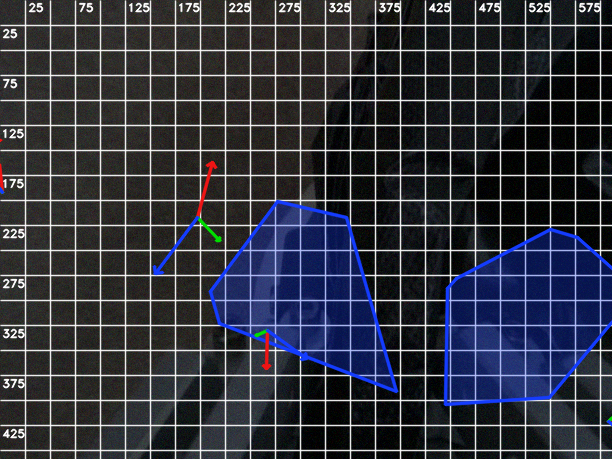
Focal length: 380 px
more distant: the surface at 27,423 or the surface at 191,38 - The surface at 191,38
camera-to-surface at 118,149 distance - 10.8 inches
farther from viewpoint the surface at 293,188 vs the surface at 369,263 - The surface at 293,188
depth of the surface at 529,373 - 2.8 inches
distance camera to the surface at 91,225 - 10.4 inches
